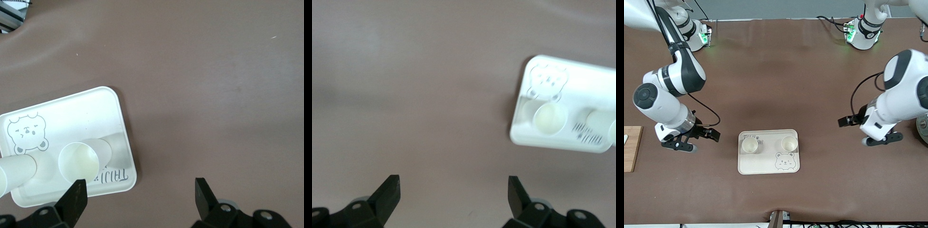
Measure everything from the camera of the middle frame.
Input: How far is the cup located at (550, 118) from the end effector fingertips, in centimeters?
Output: 31.8
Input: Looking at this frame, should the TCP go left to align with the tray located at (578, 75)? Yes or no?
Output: No.
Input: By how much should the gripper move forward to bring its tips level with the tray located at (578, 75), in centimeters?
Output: 30.3
